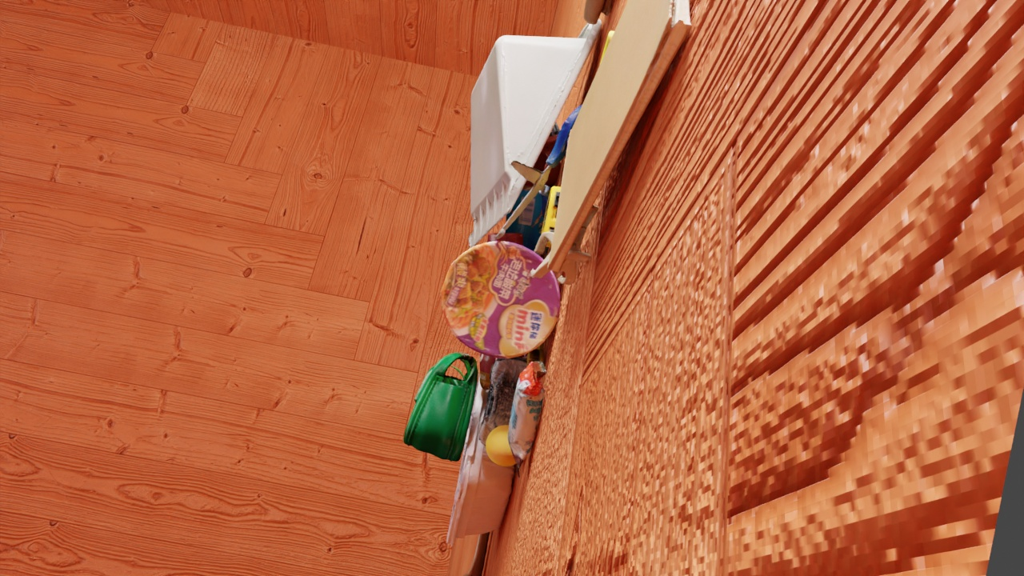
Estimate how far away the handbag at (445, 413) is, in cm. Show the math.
Edge pixels: (461, 353), (430, 453)
Actual size ≈ 12.0 cm
Size in pixels = √((461 - 430)² + (453 - 353)²) = 105 px
Focal length ≈ 730 px
Depth = focal length · actual size / size in pixels = 730 · 12.0 / 105 = 83.4 cm
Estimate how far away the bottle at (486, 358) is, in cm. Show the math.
Edge pixels: (513, 233), (482, 386)
Actual size ≈ 17.5 cm
Size in pixels = √((513 - 482)² + (386 - 233)²) = 156 px
Depth = focal length · actual size / size in pixels = 730 · 17.5 / 156 = 81.9 cm
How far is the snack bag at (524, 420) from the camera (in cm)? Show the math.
Edge pixels: (537, 360), (517, 466)
Actual size ≈ 9.8 cm
Size in pixels = √((537 - 517)² + (466 - 360)²) = 108 px
Depth = focal length · actual size / size in pixels = 730 · 9.8 / 108 = 66.2 cm
